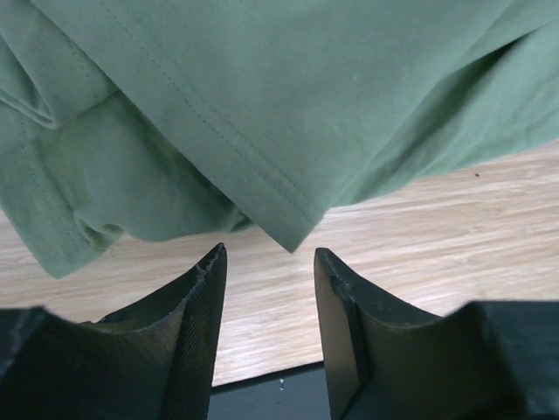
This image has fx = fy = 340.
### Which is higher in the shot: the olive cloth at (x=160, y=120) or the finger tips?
In the shot, the olive cloth at (x=160, y=120) appears higher than the finger tips.

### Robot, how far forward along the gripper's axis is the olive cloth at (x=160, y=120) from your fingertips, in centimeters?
That'd be 2.8cm.

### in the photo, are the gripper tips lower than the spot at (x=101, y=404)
No.

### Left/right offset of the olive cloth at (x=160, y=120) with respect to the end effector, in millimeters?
42mm left, approximately.

